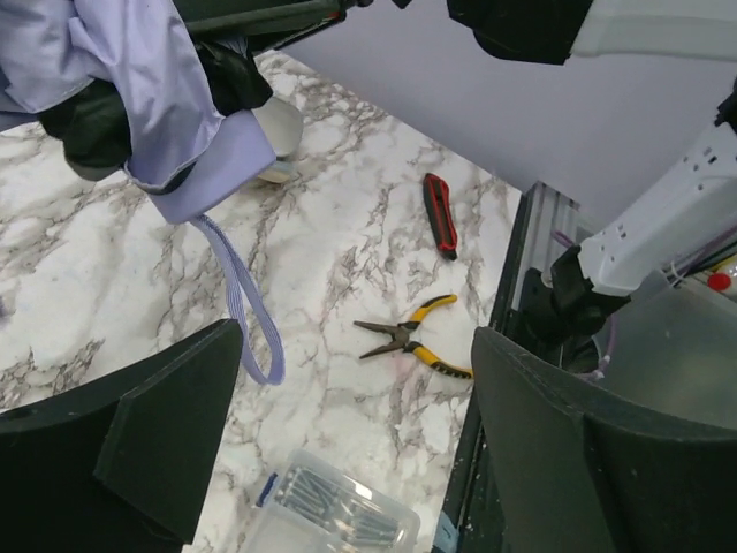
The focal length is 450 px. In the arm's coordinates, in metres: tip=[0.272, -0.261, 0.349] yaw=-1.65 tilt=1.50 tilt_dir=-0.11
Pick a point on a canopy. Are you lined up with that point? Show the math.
Canopy: at (138, 81)
Going straight down, the gripper lands at: (247, 503)
Gap right in the picture ≈ -0.075 m
Gap up in the picture ≈ 0.043 m
Picture right, in the arm's axes = (cos(yaw), sin(yaw)) = (cos(-1.65), sin(-1.65)) = (-0.079, -0.997)
Picture up, in the arm's axes = (-sin(yaw), cos(yaw)) = (0.997, -0.079)
Move = gap right × picture right + gap up × picture up = -0.075 × (-0.079, -0.997) + 0.043 × (0.997, -0.079) = (0.049, 0.071) m
New position = tip + move = (0.272, -0.261) + (0.049, 0.071) = (0.321, -0.190) m
Distance to move = √(0.049² + 0.071²) = 0.086 m
Lined up (within 0.02 m)? 0.086 ≥ 0.02, so no
